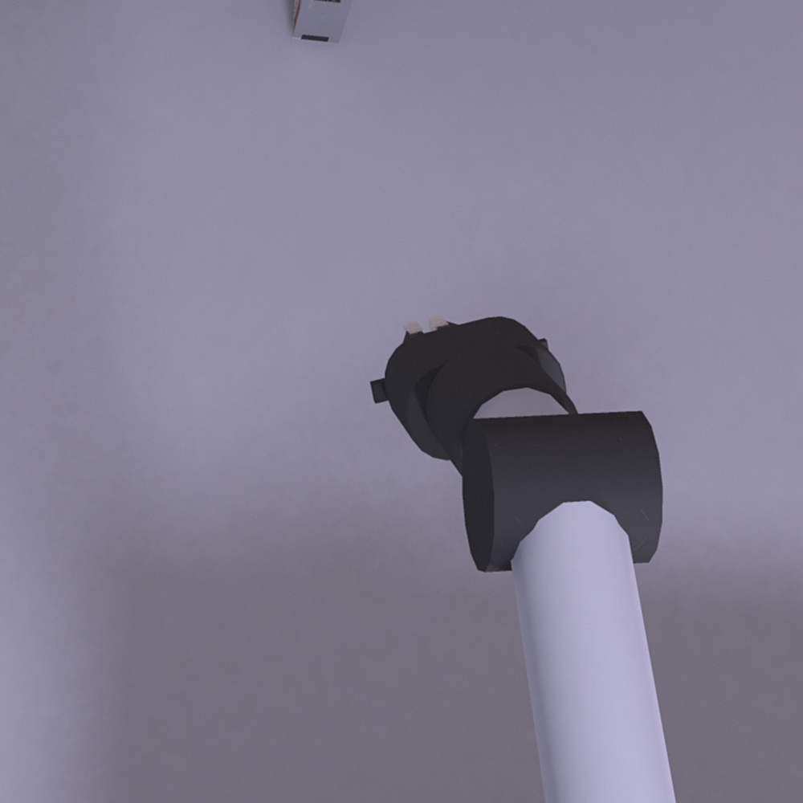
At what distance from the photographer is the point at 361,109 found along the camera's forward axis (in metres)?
2.488

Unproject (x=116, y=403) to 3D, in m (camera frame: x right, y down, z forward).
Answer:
(-0.303, 0.002, 2.362)

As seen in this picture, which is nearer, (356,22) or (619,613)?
(619,613)

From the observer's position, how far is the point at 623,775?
0.892 metres

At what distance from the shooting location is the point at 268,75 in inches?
97.64

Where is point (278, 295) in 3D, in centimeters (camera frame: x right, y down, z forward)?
(-13.4, -11.6, 242.0)

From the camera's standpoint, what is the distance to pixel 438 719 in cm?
233.5

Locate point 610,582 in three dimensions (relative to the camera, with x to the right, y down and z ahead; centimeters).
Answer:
(8.9, 7.7, 94.4)

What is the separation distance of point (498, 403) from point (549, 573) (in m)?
0.123

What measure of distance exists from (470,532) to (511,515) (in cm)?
5.5

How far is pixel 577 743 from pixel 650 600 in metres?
1.515

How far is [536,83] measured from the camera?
2.529 m

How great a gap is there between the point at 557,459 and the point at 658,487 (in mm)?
46

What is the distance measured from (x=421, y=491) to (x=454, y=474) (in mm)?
41

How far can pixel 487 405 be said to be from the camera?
1.048 m

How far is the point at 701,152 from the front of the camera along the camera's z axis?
254.1cm

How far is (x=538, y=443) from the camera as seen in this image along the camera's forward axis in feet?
3.180

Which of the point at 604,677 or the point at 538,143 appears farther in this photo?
the point at 538,143

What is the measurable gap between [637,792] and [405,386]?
0.969 ft

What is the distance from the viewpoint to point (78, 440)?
2346 mm
